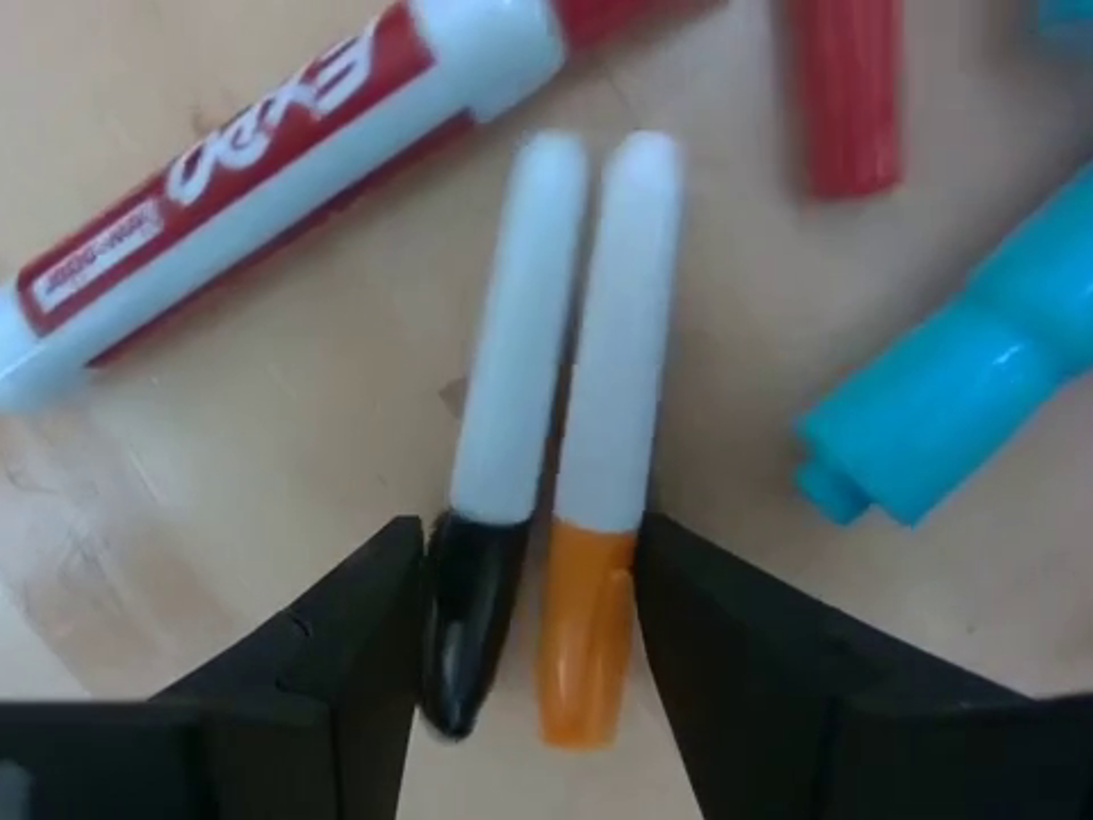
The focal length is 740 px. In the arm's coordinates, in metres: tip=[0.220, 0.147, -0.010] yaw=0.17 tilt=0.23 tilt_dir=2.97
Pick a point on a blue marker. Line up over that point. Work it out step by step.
Blue marker: pixel (1014, 308)
Spot straight below the gripper: (528, 538)
Offset right in the image ≈ 0.053 m
Offset up in the image ≈ 0.037 m
Image right, in the arm's axes = (cos(yaw), sin(yaw)) = (cos(0.17), sin(0.17)) = (0.986, 0.169)
Image up, in the arm's axes = (-sin(yaw), cos(yaw)) = (-0.169, 0.986)
Move = offset right · image right + offset up · image up = 0.053 · (0.986, 0.169) + 0.037 · (-0.169, 0.986) = (0.046, 0.045) m
Target = tip + move = (0.220, 0.147) + (0.046, 0.045) = (0.266, 0.192) m
Length of the move = √(0.046² + 0.045²) = 0.064 m
Lined up to begin with (within 0.02 m)? 0.064 ≥ 0.02, so no
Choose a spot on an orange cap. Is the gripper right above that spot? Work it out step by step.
Orange cap: pixel (586, 638)
Spot straight below the gripper: (528, 538)
Offset right in the image ≈ 0.010 m
Offset up in the image ≈ -0.008 m
Image right, in the arm's axes = (cos(yaw), sin(yaw)) = (cos(0.17), sin(0.17)) = (0.986, 0.169)
Image up, in the arm's axes = (-sin(yaw), cos(yaw)) = (-0.169, 0.986)
Move = offset right · image right + offset up · image up = 0.010 · (0.986, 0.169) + (-0.008) · (-0.169, 0.986) = (0.011, -0.006) m
Target = tip + move = (0.220, 0.147) + (0.011, -0.006) = (0.231, 0.141) m
Length of the move = √(0.011² + (-0.006)²) = 0.013 m
Lined up (within 0.02 m)? 0.013 < 0.02, so yes
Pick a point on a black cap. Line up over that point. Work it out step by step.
Black cap: pixel (461, 634)
Spot straight below the gripper: (528, 538)
Offset right in the image ≈ -0.006 m
Offset up in the image ≈ -0.008 m
Image right, in the arm's axes = (cos(yaw), sin(yaw)) = (cos(0.17), sin(0.17)) = (0.986, 0.169)
Image up, in the arm's axes = (-sin(yaw), cos(yaw)) = (-0.169, 0.986)
Move = offset right · image right + offset up · image up = -0.006 · (0.986, 0.169) + (-0.008) · (-0.169, 0.986) = (-0.005, -0.009) m
Target = tip + move = (0.220, 0.147) + (-0.005, -0.009) = (0.215, 0.138) m
Length of the move = √((-0.005)² + (-0.009)²) = 0.010 m
Lined up to begin with (within 0.02 m)? 0.010 < 0.02, so yes
